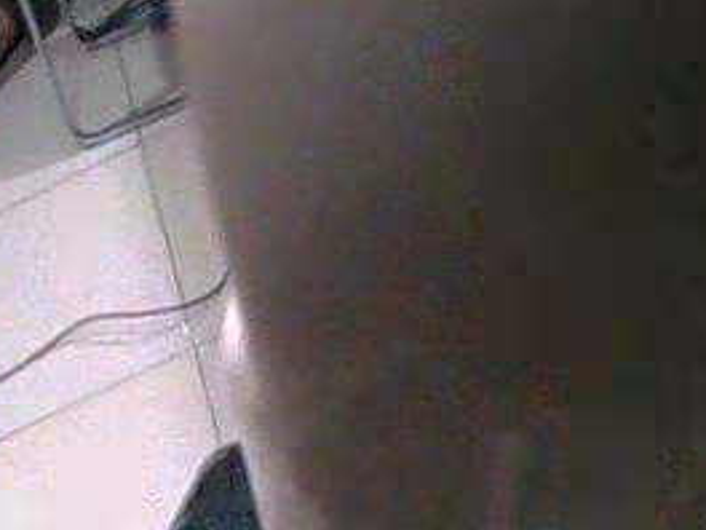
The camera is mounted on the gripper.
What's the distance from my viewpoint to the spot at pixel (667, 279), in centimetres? Approx. 5.1cm
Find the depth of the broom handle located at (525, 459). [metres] Approx. 0.055m
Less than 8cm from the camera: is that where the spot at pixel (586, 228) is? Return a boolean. True
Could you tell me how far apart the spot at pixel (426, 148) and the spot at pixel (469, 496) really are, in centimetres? Approx. 1.8cm
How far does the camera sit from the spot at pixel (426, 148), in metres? Approx. 0.051m
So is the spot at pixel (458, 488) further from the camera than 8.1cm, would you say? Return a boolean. False
